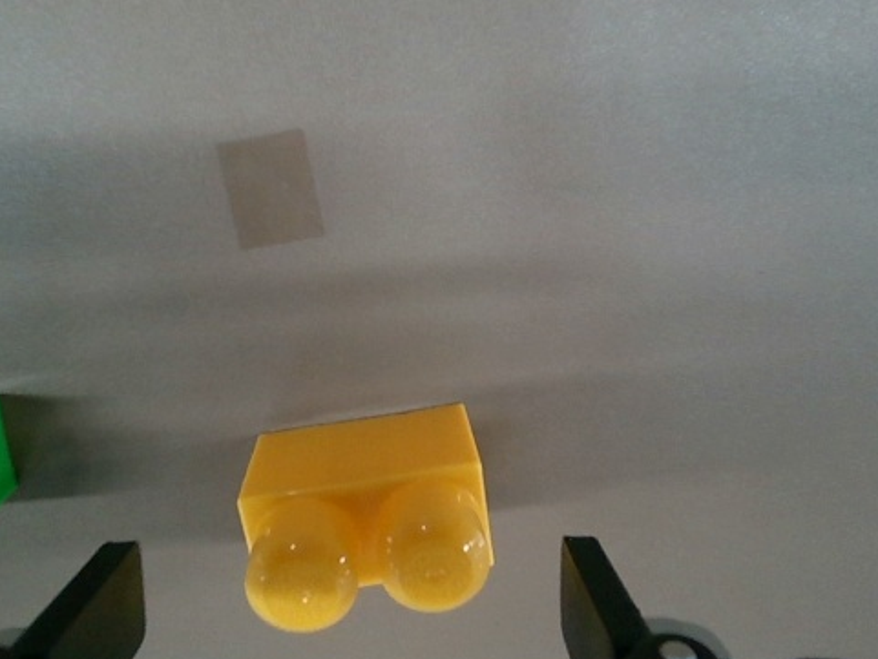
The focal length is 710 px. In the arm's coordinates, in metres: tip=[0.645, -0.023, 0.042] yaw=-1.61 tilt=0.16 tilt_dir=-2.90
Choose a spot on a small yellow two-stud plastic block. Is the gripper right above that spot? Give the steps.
Small yellow two-stud plastic block: pixel (371, 501)
Going straight down, the gripper lands at: (356, 508)
Error right in the picture ≈ 0.004 m
Error up in the picture ≈ 0.001 m
Picture right, in the arm's axes = (cos(yaw), sin(yaw)) = (cos(-1.61), sin(-1.61)) = (-0.039, -0.999)
Picture up, in the arm's axes = (-sin(yaw), cos(yaw)) = (0.999, -0.039)
Move = error right × picture right + error up × picture up = 0.004 × (-0.039, -0.999) + 0.001 × (0.999, -0.039) = (0.001, -0.004) m
New position = tip + move = (0.645, -0.023) + (0.001, -0.004) = (0.646, -0.027) m
Length of the move = √(0.001² + (-0.004)²) = 0.004 m
Lined up (within 0.02 m)? 0.004 < 0.02, so yes
